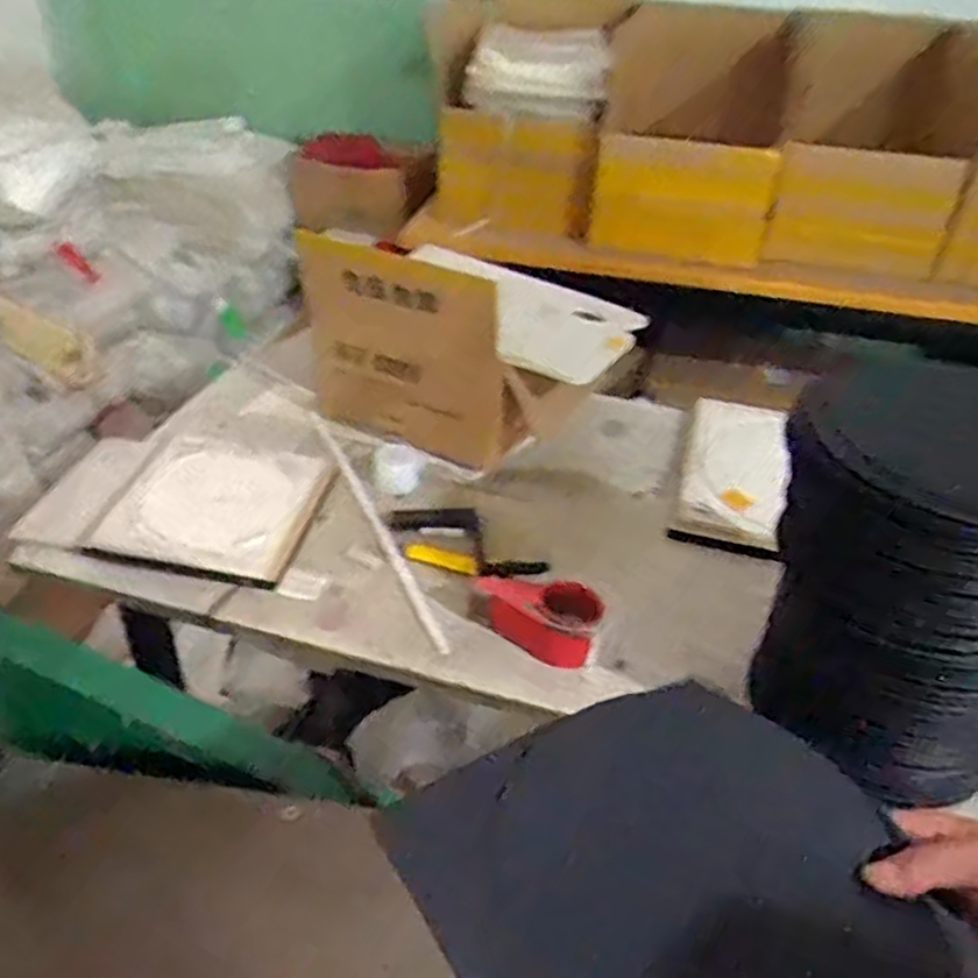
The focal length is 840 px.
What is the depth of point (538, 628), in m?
0.995
